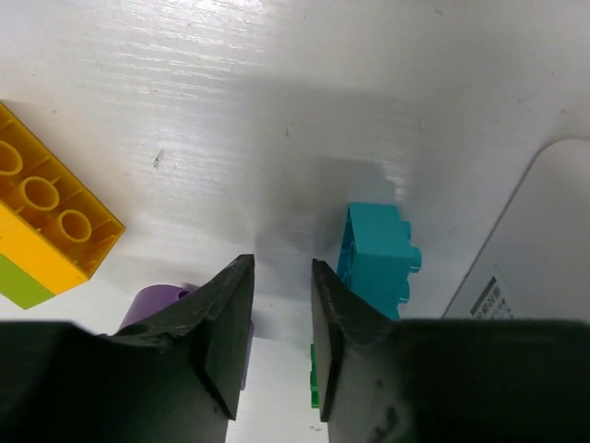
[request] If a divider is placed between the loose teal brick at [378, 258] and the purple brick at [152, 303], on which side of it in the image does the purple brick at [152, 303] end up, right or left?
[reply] left
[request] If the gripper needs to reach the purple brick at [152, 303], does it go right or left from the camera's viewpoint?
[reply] left
